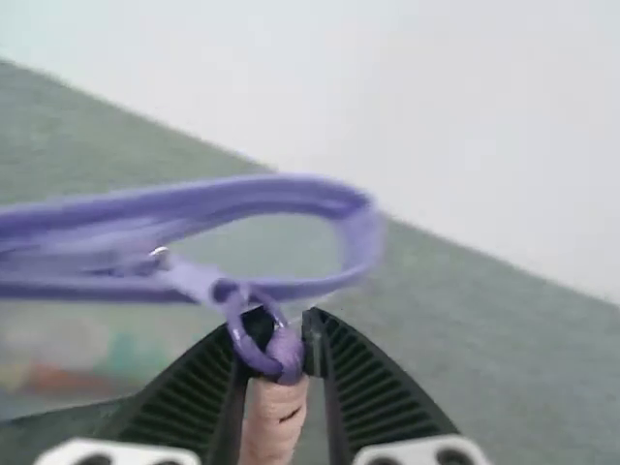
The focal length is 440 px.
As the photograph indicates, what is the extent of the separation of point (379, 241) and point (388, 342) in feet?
0.449

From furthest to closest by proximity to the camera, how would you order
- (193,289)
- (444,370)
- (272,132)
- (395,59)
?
(272,132)
(395,59)
(444,370)
(193,289)

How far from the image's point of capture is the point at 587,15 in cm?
39.4

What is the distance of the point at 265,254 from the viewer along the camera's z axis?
40.9cm

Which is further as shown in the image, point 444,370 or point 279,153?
point 279,153

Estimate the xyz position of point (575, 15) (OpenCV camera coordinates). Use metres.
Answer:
(0.232, -0.197, 0.395)

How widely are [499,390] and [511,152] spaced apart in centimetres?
25.2

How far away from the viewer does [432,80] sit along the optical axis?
448 mm

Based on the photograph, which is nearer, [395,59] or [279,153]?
[395,59]

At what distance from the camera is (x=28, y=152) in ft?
1.278

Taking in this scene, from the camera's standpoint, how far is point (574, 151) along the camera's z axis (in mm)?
475

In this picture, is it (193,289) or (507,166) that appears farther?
(507,166)

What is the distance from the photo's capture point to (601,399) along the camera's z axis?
44.1 cm

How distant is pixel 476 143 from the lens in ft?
1.584

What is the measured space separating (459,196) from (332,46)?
0.227 m

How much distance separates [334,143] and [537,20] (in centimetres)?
22.8

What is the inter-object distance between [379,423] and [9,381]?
0.261m

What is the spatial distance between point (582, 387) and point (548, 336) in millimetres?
61

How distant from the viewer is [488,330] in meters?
0.452

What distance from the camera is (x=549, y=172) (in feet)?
1.620

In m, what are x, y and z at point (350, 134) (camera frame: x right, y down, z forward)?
(0.034, -0.112, 0.494)

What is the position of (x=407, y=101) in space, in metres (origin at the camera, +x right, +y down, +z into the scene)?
(0.092, -0.140, 0.464)

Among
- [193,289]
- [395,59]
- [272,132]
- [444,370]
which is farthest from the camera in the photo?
[272,132]
